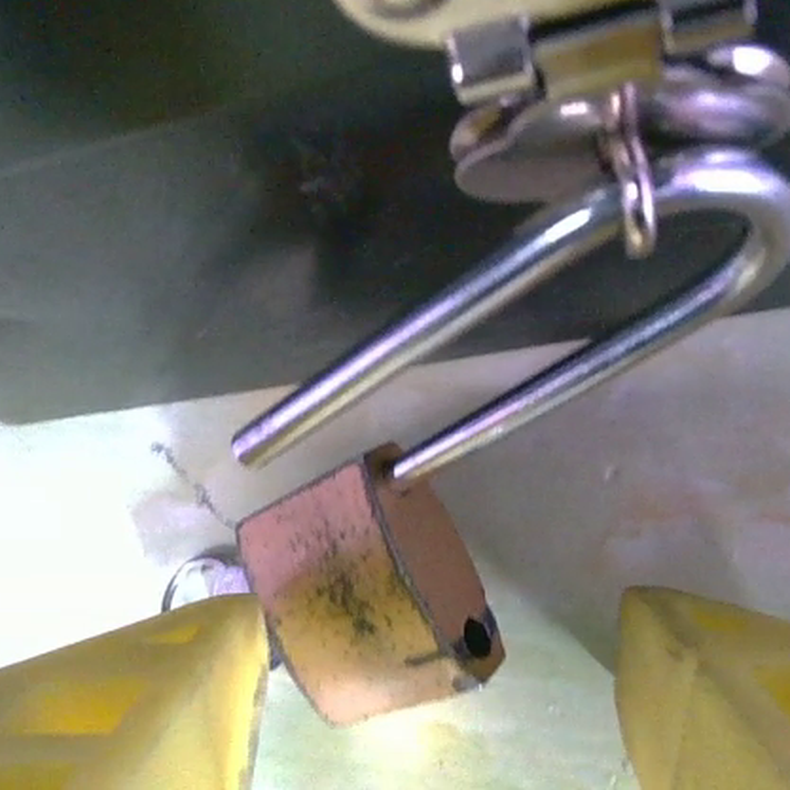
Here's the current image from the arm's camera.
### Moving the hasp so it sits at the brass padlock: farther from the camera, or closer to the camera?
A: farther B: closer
A

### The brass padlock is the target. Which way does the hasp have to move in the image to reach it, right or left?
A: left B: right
A

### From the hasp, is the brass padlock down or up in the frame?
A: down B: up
A

